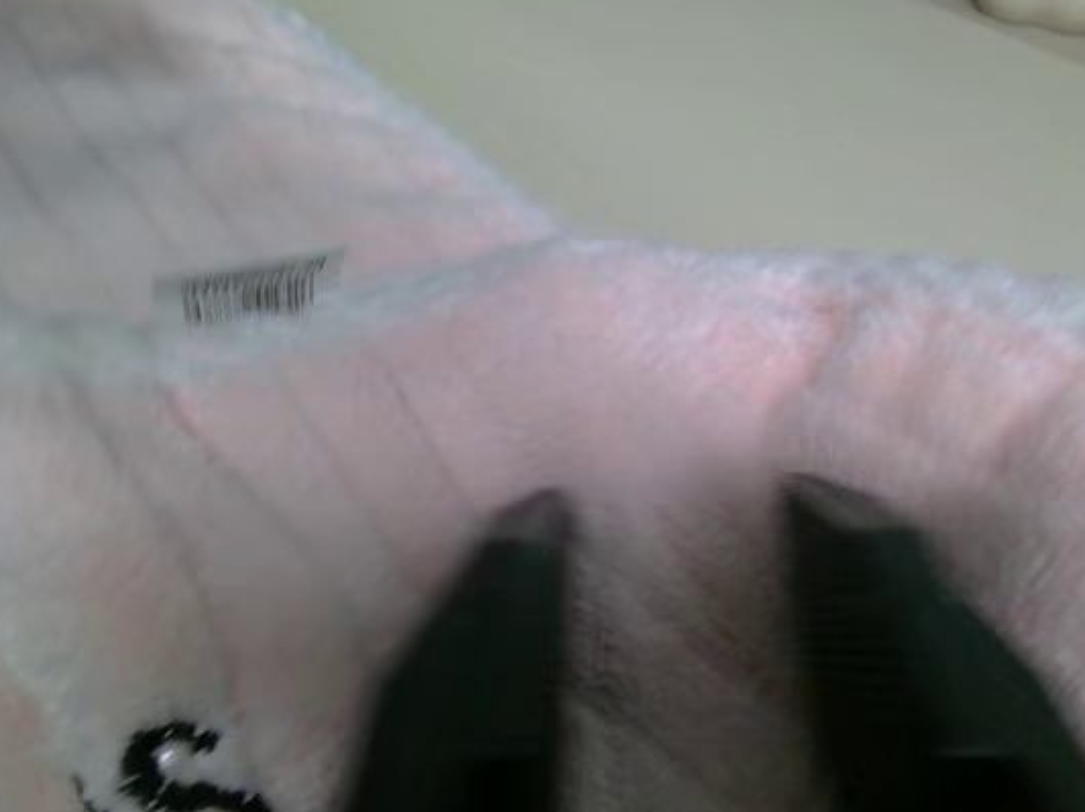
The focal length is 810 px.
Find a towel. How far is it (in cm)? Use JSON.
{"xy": [218, 497], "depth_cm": 9.6}
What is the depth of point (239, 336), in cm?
11.0
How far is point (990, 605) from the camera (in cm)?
8.9
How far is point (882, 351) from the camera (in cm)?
10.6
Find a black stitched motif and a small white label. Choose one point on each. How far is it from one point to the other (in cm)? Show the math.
Black stitched motif: pixel (145, 782), depth ≈ 7.9 cm
Small white label: pixel (275, 285), depth ≈ 12.2 cm
Offset in the image plane ≈ 5.9 cm
Depth offset = 12.2 - 7.9 = 4.3 cm
Distance = sqrt(offset in the image plane^2 + depth offset^2) = sqrt(5.9^2 + 4.3^2) = 7.3 cm
